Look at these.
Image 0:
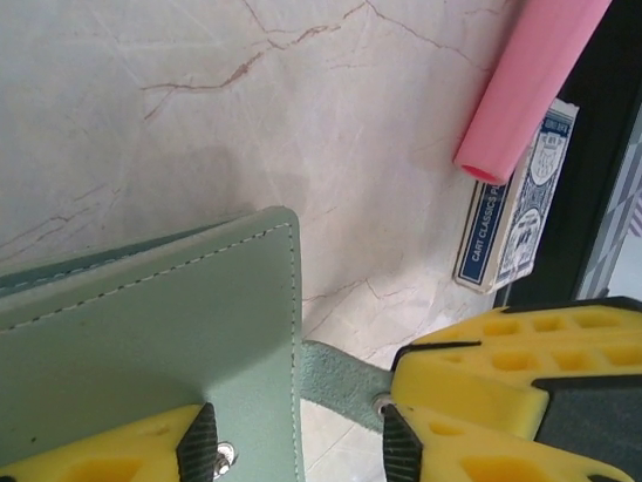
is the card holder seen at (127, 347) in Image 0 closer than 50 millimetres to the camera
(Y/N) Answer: N
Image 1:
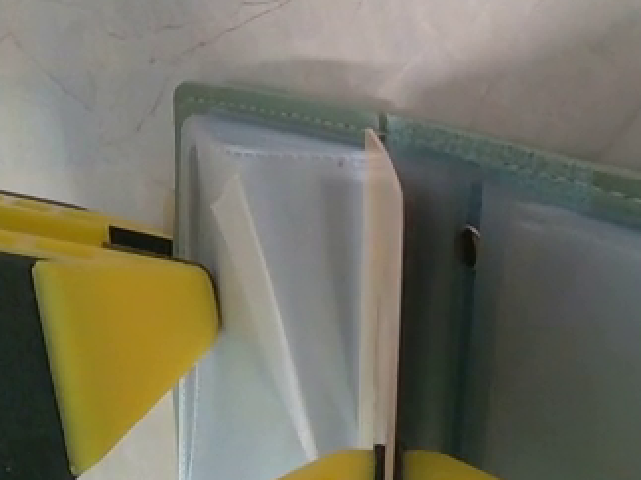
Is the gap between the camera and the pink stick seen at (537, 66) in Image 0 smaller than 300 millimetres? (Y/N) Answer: Y
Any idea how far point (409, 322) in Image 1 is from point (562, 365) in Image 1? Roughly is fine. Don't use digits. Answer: thirty millimetres
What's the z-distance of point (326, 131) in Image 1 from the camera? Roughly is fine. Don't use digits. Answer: one hundred forty-one millimetres
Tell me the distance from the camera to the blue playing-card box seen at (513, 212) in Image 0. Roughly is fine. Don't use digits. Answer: two hundred ten millimetres
